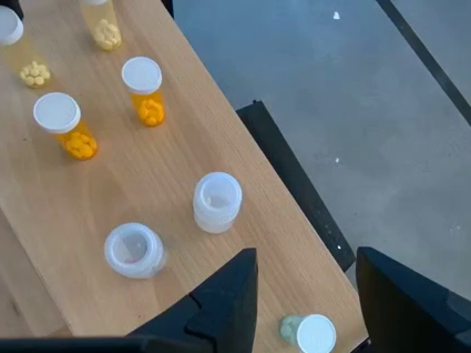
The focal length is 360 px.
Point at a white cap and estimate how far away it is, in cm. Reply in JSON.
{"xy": [142, 77], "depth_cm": 25.6}
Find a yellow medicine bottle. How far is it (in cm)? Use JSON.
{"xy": [55, 109], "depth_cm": 22.8}
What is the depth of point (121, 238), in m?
0.222
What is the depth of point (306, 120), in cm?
148.1
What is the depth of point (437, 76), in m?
1.694
